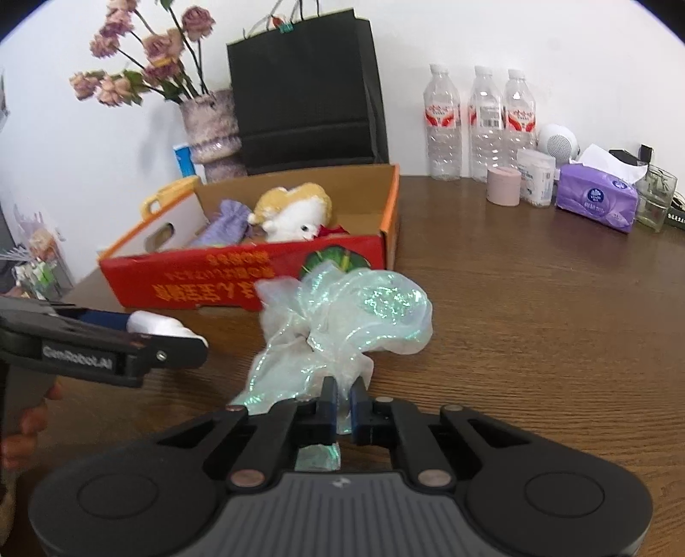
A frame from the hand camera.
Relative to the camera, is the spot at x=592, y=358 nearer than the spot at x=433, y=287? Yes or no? yes
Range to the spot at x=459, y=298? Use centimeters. 26.3 centimeters
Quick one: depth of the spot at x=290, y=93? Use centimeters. 43.8 centimeters
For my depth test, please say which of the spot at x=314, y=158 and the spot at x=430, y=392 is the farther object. the spot at x=314, y=158
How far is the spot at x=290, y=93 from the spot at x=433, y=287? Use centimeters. 41.2 centimeters
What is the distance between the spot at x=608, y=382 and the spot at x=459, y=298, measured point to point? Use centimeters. 14.7 centimeters
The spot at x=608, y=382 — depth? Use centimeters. 16.6 centimeters
